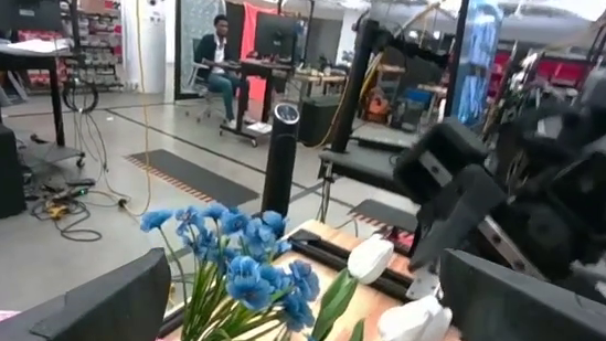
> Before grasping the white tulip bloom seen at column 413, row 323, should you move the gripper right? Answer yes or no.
yes
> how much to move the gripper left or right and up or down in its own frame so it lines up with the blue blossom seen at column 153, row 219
13.1 cm left; 8.1 cm down
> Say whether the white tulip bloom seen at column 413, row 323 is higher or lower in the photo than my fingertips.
lower
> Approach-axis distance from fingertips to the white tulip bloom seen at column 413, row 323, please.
approx. 10.5 cm
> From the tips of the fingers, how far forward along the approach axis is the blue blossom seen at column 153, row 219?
approx. 22.9 cm
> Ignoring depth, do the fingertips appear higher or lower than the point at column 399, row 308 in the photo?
higher
